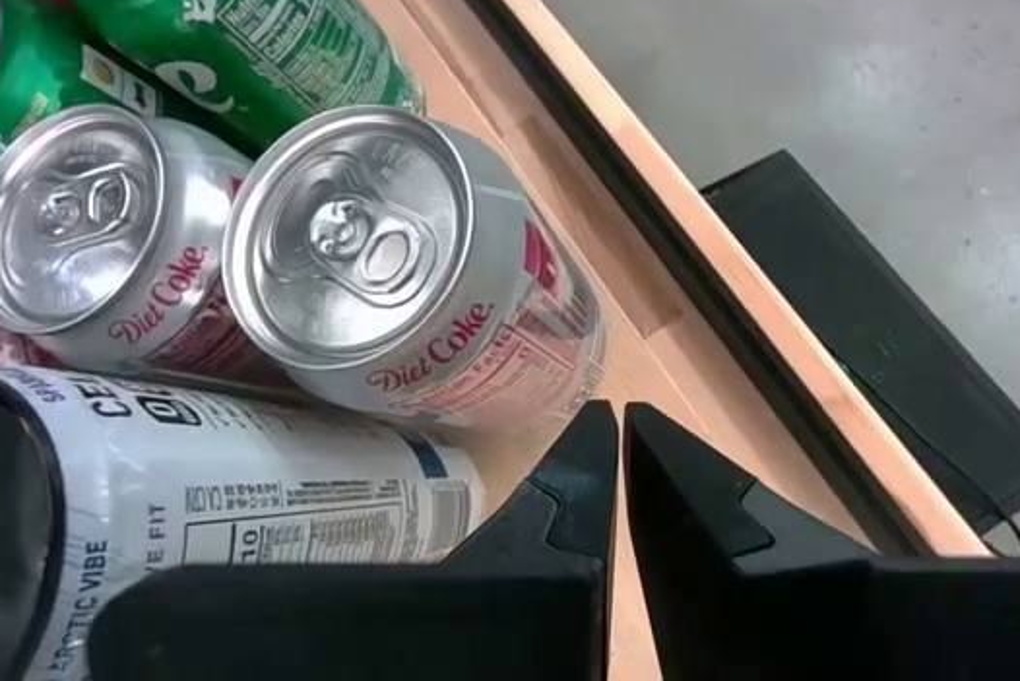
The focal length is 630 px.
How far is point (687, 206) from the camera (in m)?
0.38
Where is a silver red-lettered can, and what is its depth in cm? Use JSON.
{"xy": [105, 196], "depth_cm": 13.9}
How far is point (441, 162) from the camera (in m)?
0.12
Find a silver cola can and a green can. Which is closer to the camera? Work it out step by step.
Silver cola can: pixel (412, 293), depth ≈ 11.7 cm
Green can: pixel (270, 51), depth ≈ 18.1 cm
Comparison: 11.7 < 18.1
Answer: silver cola can
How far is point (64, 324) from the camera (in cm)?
13.4
